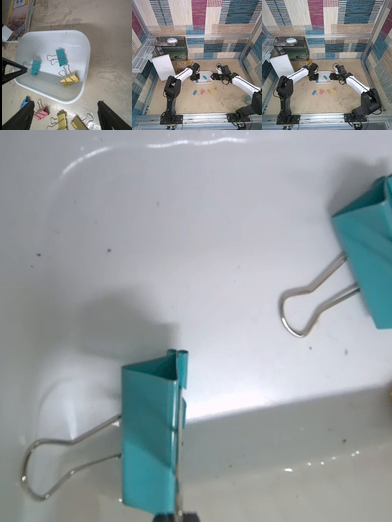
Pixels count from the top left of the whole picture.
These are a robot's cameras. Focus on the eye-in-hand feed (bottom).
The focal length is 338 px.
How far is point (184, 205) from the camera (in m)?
0.11
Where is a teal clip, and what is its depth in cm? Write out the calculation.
Pixel: (147, 433)
Edges: (148, 512), (155, 359)
Size in pixels = √((155 − 148)² + (512 − 359)²) = 153 px
True size ≈ 5.4 cm
Distance from the camera = focal length × true size ÷ size in pixels = 338 × 5.4 ÷ 153 = 11.9 cm
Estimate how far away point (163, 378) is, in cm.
12.0
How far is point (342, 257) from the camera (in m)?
0.13
